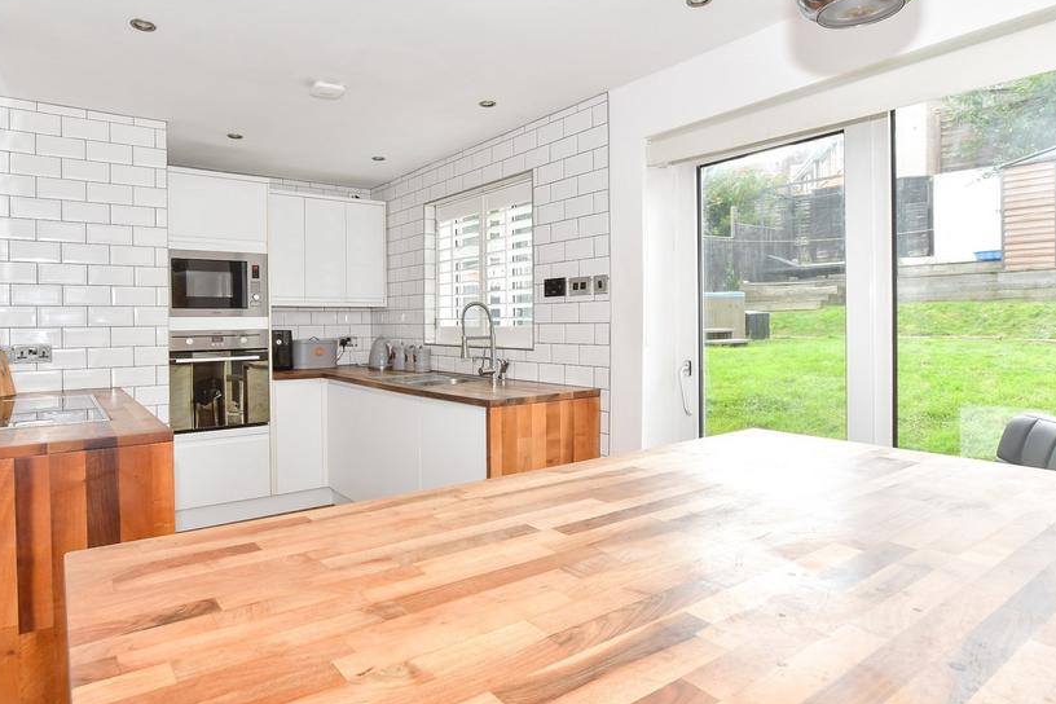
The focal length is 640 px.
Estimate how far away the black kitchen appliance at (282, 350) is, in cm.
460.2
